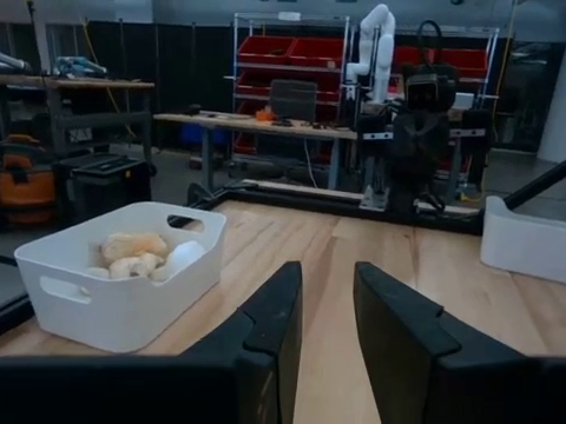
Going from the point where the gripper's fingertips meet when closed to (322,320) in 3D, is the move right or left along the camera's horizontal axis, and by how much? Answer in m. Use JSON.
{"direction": "right", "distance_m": 0.029}

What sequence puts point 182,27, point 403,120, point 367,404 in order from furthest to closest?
point 182,27 → point 403,120 → point 367,404

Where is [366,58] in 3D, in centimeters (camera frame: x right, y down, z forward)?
(52.7, -97.2, 239.7)

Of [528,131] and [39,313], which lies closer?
[39,313]

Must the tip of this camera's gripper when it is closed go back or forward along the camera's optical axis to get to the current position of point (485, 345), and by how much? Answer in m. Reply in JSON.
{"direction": "back", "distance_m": 0.049}

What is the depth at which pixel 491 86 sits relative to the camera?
4089mm

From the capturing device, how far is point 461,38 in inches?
160.15

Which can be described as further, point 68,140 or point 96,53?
point 96,53

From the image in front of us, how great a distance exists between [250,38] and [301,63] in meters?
0.616

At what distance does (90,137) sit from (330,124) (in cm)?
250.0

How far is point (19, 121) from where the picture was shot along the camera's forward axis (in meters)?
3.283

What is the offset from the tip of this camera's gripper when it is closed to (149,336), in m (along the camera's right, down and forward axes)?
(-0.141, 0.097, 0.255)

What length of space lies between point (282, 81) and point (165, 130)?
2.038 metres

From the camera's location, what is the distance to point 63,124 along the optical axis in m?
3.216

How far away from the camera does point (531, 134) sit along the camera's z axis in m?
4.522

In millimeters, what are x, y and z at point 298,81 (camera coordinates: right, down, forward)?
(145, -1162, 3413)

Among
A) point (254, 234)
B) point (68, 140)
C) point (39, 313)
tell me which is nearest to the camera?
point (39, 313)

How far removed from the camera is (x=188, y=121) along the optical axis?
3.165m

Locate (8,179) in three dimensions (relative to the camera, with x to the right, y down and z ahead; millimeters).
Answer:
(-1764, -209, 2515)

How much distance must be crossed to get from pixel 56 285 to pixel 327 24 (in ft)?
12.951

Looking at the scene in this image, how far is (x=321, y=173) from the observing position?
11.570 feet

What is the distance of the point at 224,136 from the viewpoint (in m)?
3.996

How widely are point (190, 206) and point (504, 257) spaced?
0.536m

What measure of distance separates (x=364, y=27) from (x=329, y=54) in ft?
4.509

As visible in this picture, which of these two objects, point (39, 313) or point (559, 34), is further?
point (559, 34)

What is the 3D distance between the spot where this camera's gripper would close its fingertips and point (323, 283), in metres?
0.398

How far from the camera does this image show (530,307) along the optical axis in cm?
45.9
